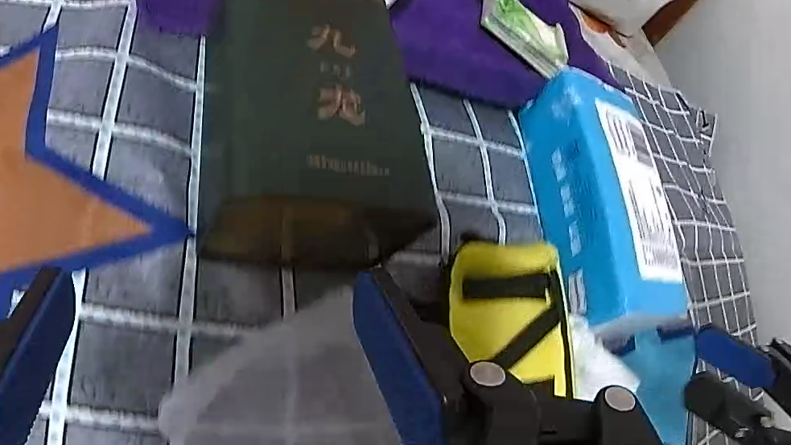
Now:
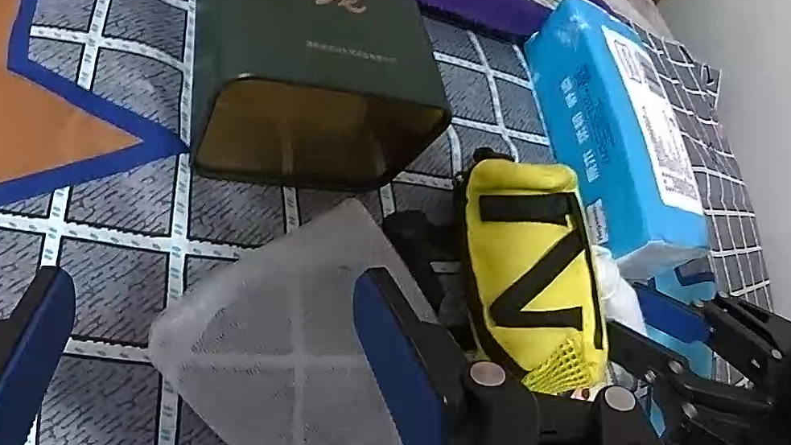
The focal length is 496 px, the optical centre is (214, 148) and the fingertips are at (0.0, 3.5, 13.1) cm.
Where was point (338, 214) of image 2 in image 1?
[331, 298]
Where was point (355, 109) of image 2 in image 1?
[351, 208]
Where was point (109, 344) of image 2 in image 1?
[123, 414]
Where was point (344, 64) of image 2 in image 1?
[342, 176]
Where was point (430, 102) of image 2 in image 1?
[419, 209]
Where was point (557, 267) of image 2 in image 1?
[533, 340]
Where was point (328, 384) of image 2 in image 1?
out of view
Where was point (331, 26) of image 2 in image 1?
[331, 137]
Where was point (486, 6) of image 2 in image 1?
[483, 79]
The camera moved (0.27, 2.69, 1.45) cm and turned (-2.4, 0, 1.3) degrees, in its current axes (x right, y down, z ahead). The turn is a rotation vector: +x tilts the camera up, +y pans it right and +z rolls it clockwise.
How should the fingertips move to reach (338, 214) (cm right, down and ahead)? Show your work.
In image 1: (331, 298)
Lens distortion: too large to triangulate
Depth ~ 17.4 cm
Right of the camera ~ 4.5 cm
Down from the camera ~ 2.4 cm
Offset = (right, down, depth) - fingertips = (4.5, 2.4, 17.4) - (0.0, 3.5, 13.1) = (4.5, -1.1, 4.3) cm
If I closed now, would that point be between the fingertips? no
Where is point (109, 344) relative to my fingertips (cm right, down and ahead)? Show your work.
In image 1: (123, 414)
Lens distortion: too large to triangulate
Depth ~ 14.5 cm
Right of the camera ~ -3.3 cm
Down from the camera ~ 6.2 cm
Offset = (right, down, depth) - fingertips = (-3.3, 6.2, 14.5) - (0.0, 3.5, 13.1) = (-3.3, 2.7, 1.4) cm
If I closed now, would that point be between the fingertips? no
